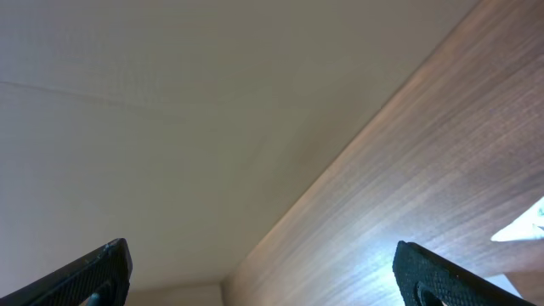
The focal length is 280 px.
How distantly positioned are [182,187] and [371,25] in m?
0.429

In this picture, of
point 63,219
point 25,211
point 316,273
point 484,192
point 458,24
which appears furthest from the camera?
point 316,273

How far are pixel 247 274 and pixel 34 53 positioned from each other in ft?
2.737

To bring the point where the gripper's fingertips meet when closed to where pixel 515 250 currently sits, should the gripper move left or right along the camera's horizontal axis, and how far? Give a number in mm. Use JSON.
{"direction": "right", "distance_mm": 290}

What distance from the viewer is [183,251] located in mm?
775

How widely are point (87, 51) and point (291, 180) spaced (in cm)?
45.1

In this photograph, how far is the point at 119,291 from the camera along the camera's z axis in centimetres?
8.7

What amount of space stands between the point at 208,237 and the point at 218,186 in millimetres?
246

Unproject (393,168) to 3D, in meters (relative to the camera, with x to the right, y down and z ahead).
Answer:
(0.216, 0.028, 0.478)

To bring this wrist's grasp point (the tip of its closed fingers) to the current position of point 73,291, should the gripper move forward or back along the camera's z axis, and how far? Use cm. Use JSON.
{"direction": "back", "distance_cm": 2.8}

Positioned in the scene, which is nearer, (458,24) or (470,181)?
(470,181)

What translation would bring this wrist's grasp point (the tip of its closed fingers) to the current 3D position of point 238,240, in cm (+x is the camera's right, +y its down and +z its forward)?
(-9.1, 22.7, 72.1)

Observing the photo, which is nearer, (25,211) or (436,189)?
(436,189)

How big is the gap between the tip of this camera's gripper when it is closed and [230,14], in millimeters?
292

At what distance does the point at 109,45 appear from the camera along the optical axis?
302 mm

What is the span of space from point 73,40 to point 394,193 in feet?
1.633

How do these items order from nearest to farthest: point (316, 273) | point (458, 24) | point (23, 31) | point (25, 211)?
point (23, 31), point (458, 24), point (25, 211), point (316, 273)

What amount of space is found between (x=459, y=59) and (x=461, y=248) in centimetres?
27.0

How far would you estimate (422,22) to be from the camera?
1.274 ft

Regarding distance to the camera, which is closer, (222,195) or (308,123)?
(308,123)

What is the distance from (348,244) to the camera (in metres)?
0.548

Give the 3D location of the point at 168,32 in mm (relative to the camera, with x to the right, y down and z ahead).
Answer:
(-113, -135, 309)

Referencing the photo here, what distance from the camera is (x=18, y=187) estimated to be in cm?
43.0

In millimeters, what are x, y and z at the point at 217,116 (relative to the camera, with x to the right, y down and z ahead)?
(-80, -56, 425)

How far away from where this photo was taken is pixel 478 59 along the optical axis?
378 millimetres

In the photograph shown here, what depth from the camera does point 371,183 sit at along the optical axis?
0.515 m

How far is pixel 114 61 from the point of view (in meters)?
0.318
